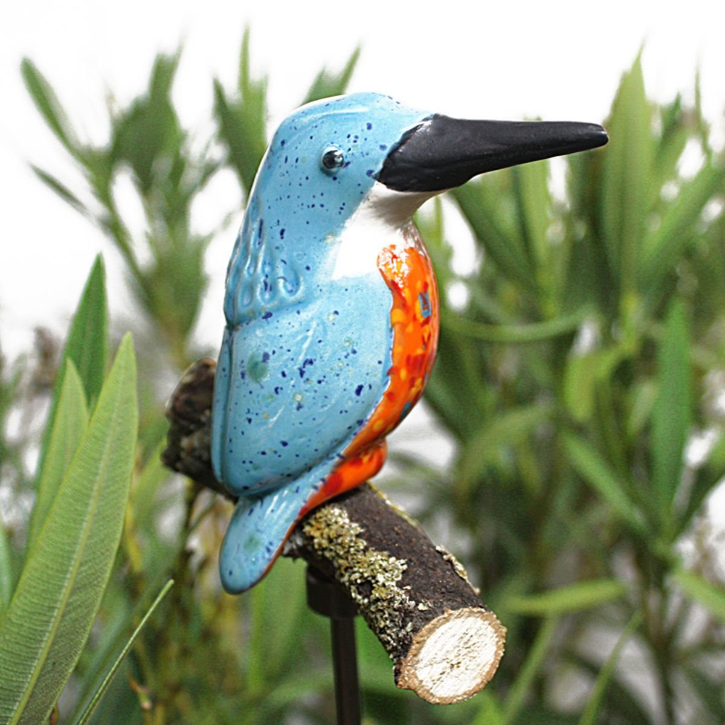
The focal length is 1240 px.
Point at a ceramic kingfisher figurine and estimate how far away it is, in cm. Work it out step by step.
Location: (338, 303)
Edges: (222, 582), (422, 111)
Size in pixels = √((422 - 222)² + (582 - 111)²) = 512 px
Actual size ≈ 14.1 cm
Distance = focal length × actual size / size in pixels = 1240 × 14.1 / 512 = 34.1 cm
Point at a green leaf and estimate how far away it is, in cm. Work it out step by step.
Location: (626, 177)
Edges: (622, 290), (639, 55)
Size in pixels = √((639 - 622)² + (290 - 55)²) = 236 px
Actual size ≈ 9.5 cm
Distance = focal length × actual size / size in pixels = 1240 × 9.5 / 236 = 49.9 cm
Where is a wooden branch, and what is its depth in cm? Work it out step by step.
Location: (371, 568)
Edges: (174, 394), (493, 672)
Size in pixels = √((493 - 174)² + (672 - 394)²) = 423 px
Actual size ≈ 11.6 cm
Distance = focal length × actual size / size in pixels = 1240 × 11.6 / 423 = 34.0 cm
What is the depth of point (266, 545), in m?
0.35
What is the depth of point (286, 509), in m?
0.35
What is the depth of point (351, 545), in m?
0.35
